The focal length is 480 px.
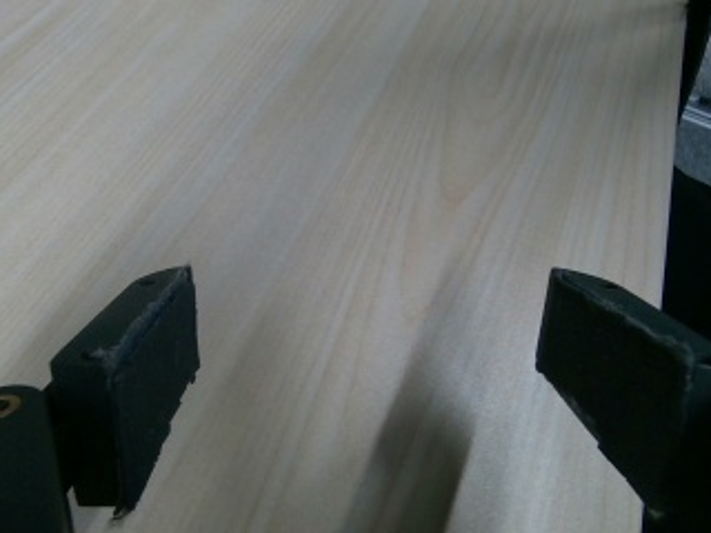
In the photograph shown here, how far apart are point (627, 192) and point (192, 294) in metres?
0.150

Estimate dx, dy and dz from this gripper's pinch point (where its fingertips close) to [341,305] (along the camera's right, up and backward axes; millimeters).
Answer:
(-7, -3, -19)

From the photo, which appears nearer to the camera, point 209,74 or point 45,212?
point 45,212

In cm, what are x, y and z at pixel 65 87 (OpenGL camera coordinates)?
(-9.5, 5.9, -15.2)

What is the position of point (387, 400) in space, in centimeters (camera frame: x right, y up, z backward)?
(0.8, -3.4, -12.3)

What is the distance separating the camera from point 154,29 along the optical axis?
0.558 ft

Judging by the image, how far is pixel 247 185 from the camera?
14.6 cm

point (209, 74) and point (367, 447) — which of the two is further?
point (209, 74)

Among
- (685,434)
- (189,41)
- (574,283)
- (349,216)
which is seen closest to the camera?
(685,434)

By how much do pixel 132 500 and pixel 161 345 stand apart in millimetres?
23

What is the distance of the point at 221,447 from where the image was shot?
0.112 meters

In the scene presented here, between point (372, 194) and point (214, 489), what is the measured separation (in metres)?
0.093

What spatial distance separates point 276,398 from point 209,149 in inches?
3.17

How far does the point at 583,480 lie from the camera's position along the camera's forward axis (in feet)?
0.401

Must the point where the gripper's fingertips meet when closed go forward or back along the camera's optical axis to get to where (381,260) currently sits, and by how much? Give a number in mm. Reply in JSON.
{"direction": "forward", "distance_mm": 27}

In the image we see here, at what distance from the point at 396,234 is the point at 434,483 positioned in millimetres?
69

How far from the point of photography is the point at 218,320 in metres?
0.125

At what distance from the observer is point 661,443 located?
0.070 m

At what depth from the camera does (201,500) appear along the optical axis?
0.347ft

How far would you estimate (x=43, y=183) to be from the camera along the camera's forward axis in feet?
0.443

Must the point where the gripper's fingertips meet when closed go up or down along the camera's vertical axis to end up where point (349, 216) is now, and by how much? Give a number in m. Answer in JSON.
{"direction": "up", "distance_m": 0.023}

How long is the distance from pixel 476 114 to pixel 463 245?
0.056 m

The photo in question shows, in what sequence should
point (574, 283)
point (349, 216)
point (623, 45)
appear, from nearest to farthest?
point (574, 283), point (349, 216), point (623, 45)

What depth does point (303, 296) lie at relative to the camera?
132 mm

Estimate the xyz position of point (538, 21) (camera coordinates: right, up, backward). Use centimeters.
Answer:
(7.7, 10.3, -20.6)

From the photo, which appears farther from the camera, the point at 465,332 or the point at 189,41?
the point at 189,41

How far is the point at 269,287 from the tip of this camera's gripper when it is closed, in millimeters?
32
